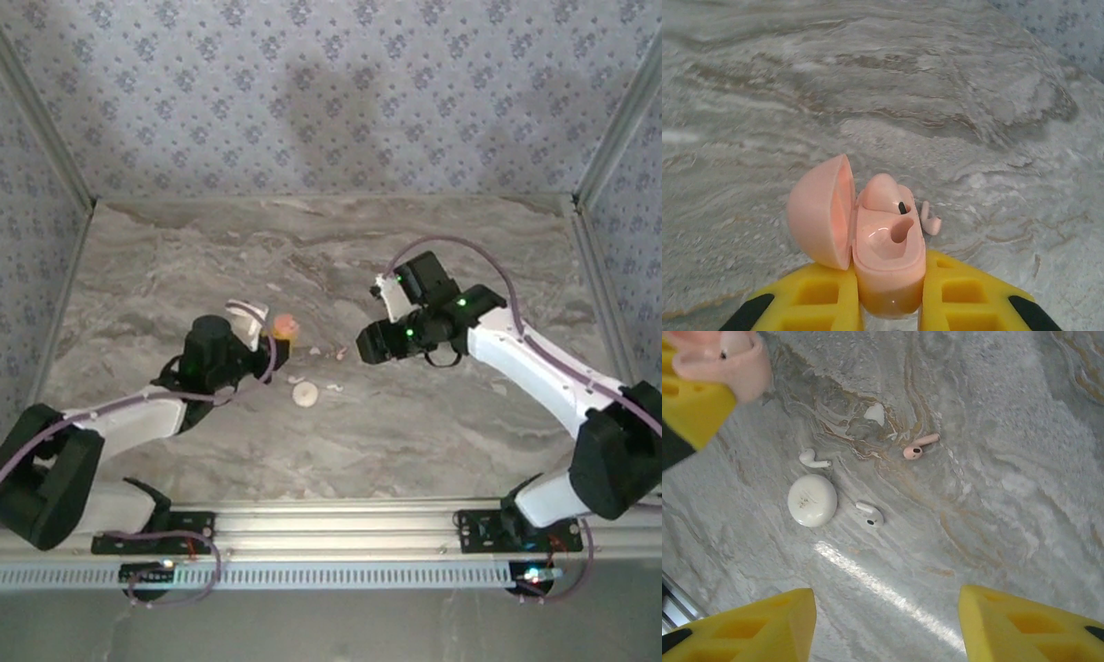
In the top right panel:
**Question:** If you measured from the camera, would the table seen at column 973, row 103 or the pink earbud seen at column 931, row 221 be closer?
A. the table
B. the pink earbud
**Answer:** B.

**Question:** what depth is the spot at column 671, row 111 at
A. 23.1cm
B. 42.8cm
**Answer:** A.

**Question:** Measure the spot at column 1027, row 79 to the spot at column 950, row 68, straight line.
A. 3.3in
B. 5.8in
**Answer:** B.

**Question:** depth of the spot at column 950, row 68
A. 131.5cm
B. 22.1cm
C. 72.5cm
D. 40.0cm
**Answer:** D.

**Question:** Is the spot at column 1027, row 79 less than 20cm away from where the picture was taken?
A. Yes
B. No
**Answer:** B.

